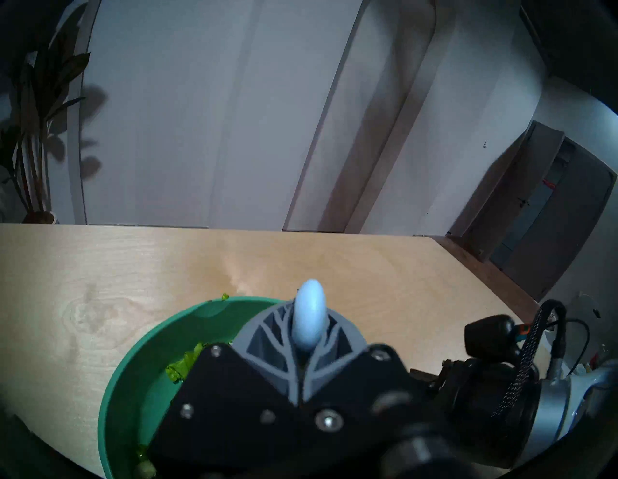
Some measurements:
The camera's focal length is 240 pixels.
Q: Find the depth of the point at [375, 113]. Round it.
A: 173 cm
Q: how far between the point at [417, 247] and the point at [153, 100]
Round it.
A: 143 cm
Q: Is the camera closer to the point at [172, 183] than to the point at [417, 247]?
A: no
